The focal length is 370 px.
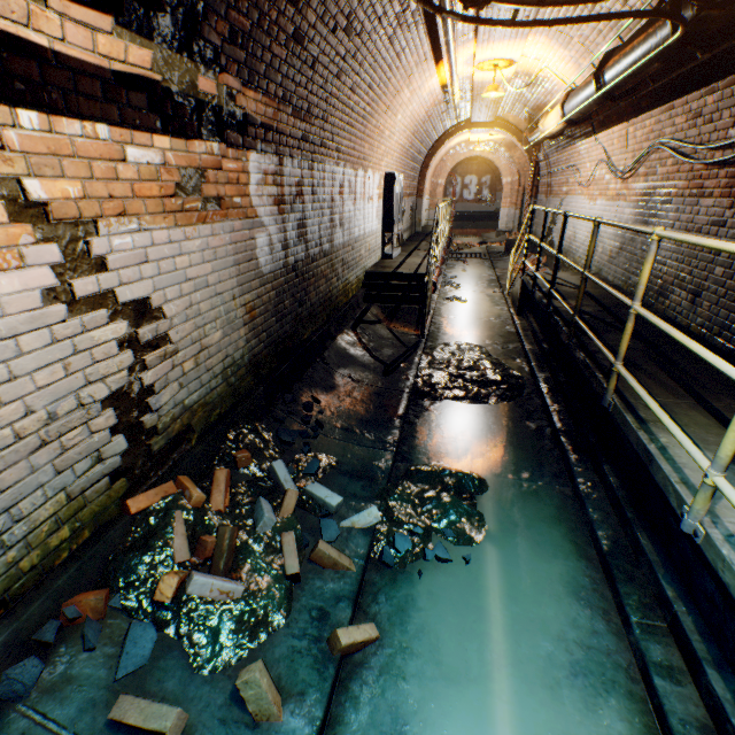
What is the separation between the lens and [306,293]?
4.85 m

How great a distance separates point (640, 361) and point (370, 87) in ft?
17.1

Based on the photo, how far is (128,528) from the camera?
88.3 inches

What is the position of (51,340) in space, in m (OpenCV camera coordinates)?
(-1.56, -0.13, 1.81)

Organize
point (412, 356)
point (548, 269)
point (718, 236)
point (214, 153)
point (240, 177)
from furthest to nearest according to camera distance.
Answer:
point (548, 269), point (412, 356), point (718, 236), point (240, 177), point (214, 153)

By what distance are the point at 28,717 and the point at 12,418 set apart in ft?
4.26

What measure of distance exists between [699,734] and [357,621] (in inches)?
68.9

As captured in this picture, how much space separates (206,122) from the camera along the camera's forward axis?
2627mm

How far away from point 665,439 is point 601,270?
578cm

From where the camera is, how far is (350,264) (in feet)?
22.1

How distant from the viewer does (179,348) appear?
2.68 metres

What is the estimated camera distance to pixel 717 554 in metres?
1.68

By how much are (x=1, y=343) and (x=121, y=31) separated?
5.51 feet

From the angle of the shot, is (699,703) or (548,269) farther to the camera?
(548,269)

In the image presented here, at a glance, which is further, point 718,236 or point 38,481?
point 718,236

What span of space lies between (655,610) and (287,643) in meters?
2.23

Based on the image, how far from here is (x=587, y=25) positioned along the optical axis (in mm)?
5238

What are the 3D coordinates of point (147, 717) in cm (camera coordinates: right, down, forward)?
(-98, 156, 163)

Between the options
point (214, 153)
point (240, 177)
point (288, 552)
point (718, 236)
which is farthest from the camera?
point (718, 236)

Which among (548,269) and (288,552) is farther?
(548,269)

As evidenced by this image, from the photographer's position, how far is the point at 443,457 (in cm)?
379

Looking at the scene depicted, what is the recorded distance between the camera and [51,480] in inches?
73.9

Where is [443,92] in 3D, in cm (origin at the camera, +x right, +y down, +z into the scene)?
(181, -652, 871)
